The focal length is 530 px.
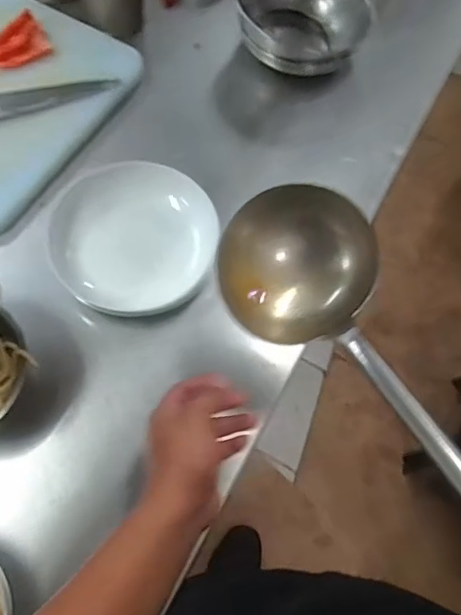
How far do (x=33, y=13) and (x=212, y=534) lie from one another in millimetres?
1195

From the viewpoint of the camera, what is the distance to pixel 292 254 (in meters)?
0.485

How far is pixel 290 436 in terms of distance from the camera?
146.2cm

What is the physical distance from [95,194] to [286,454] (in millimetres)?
981

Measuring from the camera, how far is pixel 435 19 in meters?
1.021

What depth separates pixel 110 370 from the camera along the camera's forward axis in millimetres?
659

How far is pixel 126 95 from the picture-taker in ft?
2.674

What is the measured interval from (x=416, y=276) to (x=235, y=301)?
140.4 centimetres

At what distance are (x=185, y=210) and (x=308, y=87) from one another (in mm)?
363

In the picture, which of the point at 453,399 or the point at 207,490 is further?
the point at 453,399

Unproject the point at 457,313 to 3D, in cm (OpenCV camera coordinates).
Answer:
(70.7, 1.8, 165.4)

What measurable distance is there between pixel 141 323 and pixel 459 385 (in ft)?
4.076

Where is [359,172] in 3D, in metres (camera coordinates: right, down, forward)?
(0.200, -0.210, 0.821)

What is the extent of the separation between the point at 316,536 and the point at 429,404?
20.96 inches

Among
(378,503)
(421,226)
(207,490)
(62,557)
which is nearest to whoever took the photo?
(207,490)

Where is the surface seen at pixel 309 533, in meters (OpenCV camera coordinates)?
(0.208, 0.595, 1.389)

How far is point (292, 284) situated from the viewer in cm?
48.6

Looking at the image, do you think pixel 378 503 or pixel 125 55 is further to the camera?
pixel 378 503

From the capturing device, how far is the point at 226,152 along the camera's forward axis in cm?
81.1

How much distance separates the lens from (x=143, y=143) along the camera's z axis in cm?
80.4

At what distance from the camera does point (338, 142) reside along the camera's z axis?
2.718ft

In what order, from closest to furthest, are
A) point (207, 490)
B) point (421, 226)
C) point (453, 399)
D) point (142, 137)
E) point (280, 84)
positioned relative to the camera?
point (207, 490) → point (142, 137) → point (280, 84) → point (453, 399) → point (421, 226)

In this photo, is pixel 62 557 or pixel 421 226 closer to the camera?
pixel 62 557
